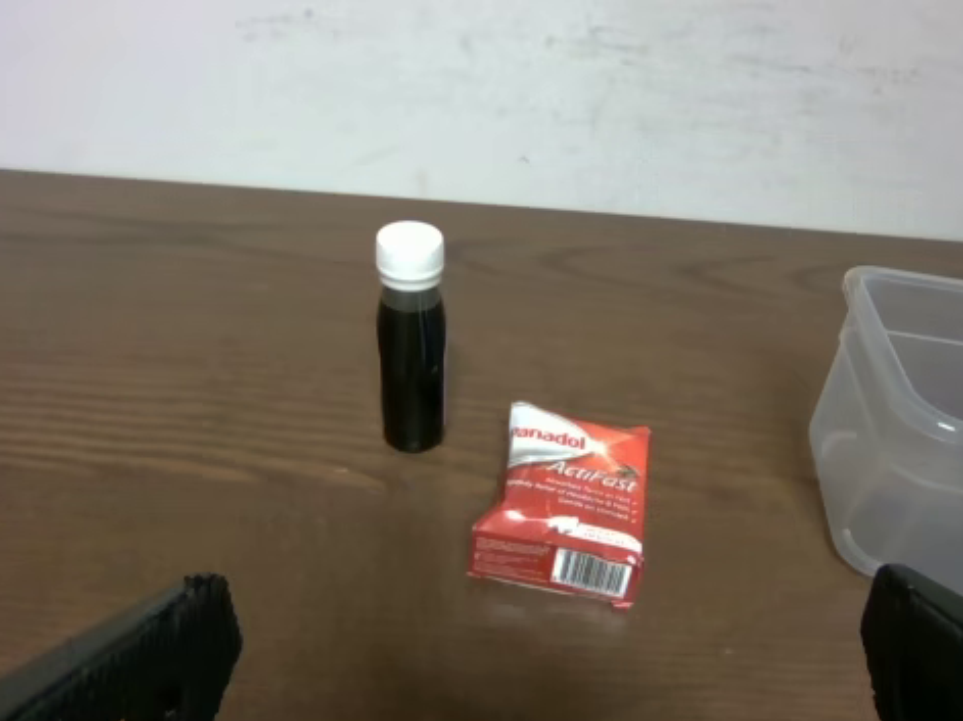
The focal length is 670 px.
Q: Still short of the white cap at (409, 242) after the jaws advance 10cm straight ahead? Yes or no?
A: yes
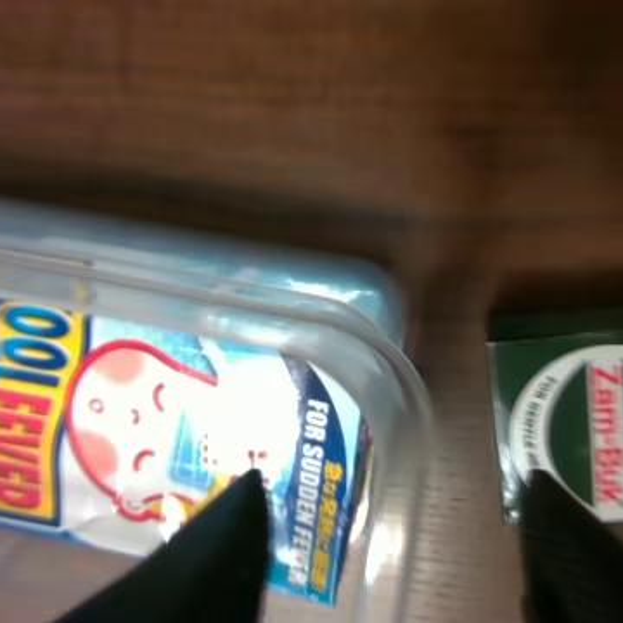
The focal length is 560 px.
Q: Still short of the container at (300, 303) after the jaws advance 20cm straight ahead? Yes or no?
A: no
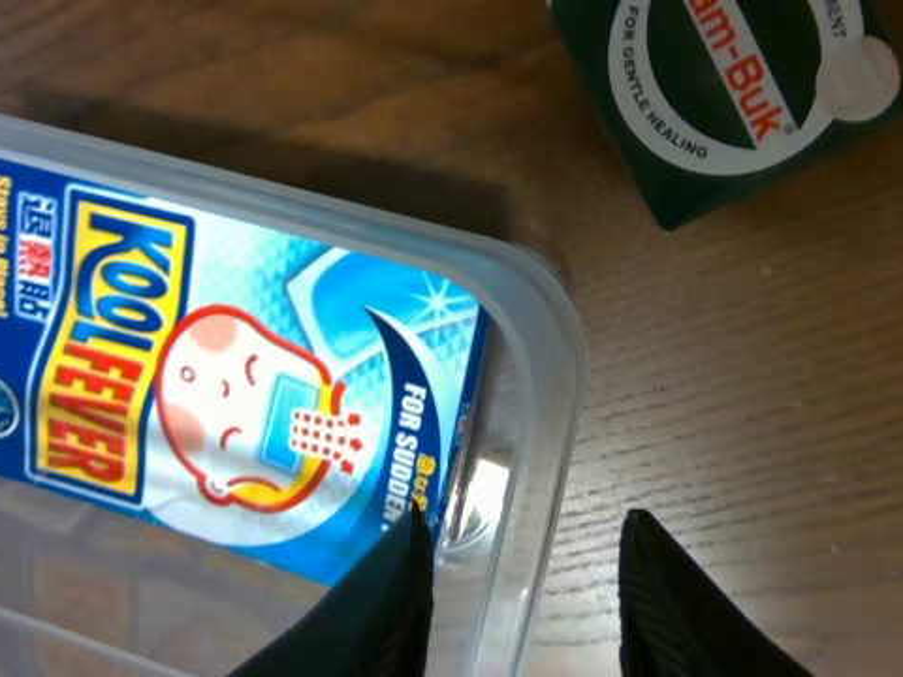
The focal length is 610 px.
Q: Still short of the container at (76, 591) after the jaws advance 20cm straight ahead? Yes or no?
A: no
